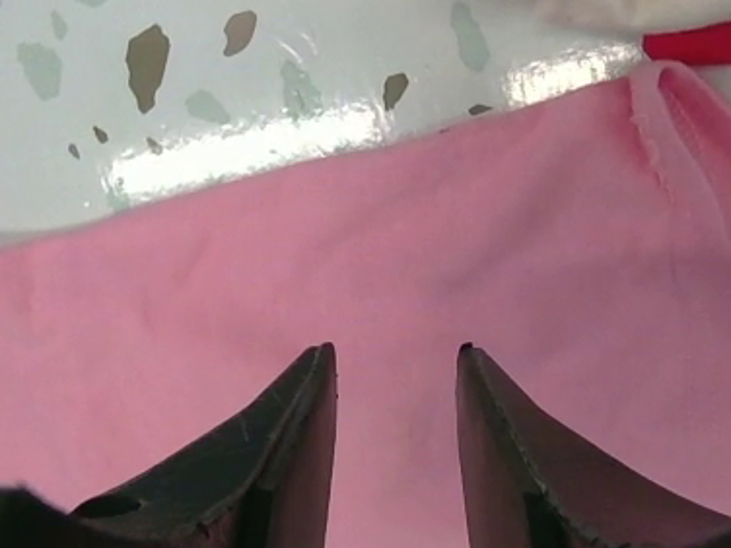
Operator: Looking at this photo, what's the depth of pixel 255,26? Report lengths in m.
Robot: Approximately 0.212 m.
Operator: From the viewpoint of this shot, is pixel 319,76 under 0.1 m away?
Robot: Nope.
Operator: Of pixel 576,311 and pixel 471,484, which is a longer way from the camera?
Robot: Pixel 576,311.
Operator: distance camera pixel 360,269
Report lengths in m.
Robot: Approximately 0.216 m.
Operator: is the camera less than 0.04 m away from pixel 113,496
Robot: Nope.
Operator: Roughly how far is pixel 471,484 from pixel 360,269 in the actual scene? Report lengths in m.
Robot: Approximately 0.105 m.
